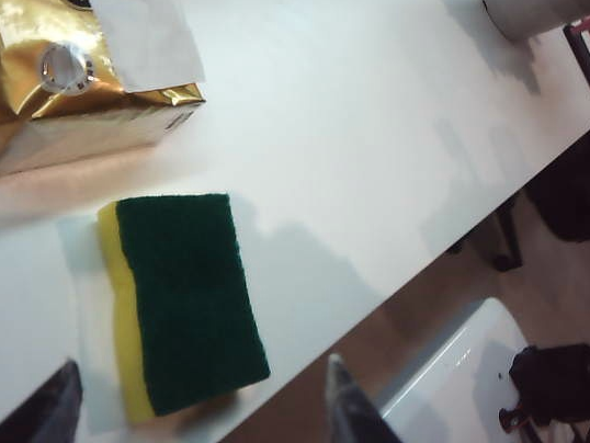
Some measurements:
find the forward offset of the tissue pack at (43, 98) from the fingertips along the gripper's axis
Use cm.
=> 12.7 cm
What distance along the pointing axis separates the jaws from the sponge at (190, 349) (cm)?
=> 10.4 cm
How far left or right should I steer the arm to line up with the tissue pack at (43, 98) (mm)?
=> left 76 mm
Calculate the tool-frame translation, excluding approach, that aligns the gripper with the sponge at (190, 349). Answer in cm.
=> left 2.1 cm; down 10.5 cm
